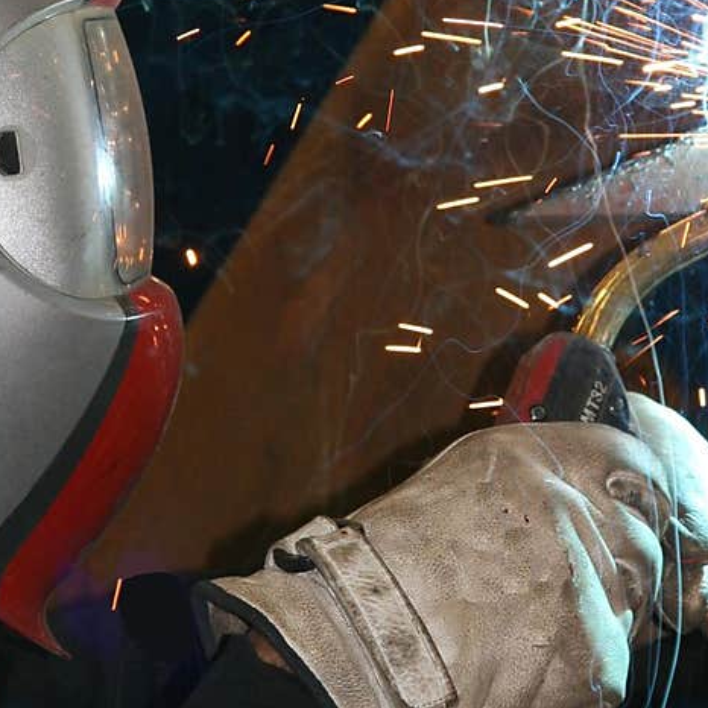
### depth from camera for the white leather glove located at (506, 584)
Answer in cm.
Approximately 129 cm

